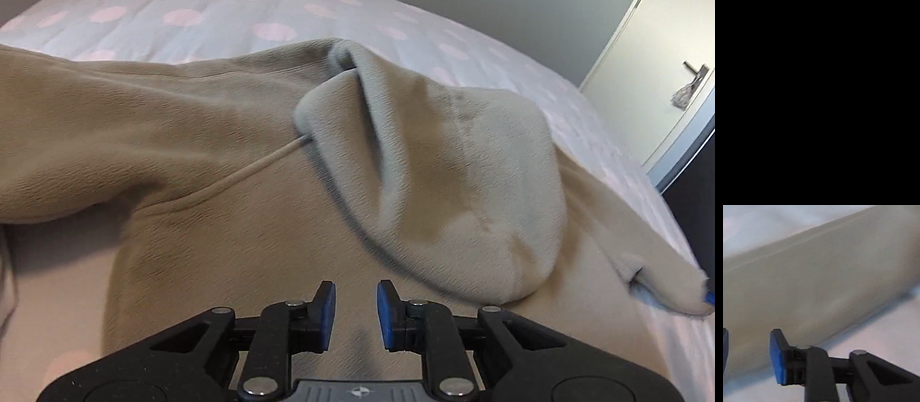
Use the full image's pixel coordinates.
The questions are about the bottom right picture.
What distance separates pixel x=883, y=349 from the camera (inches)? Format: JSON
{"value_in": 9.6}
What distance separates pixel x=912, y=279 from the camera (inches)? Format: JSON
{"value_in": 11.1}
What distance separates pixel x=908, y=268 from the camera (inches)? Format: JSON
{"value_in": 11.2}
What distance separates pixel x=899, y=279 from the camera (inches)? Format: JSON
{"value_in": 11.0}
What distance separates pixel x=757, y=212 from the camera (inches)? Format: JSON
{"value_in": 17.5}
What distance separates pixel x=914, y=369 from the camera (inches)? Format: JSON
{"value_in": 8.9}
